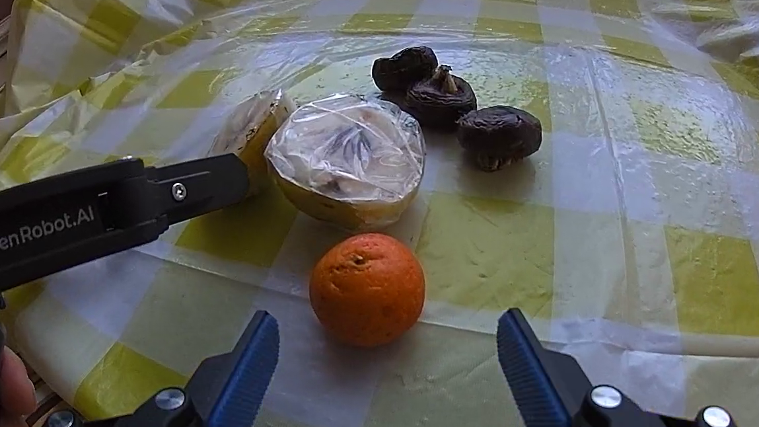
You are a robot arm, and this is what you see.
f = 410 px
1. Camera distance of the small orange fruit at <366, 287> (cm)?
about 12.2 cm
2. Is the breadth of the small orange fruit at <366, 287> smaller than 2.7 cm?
no
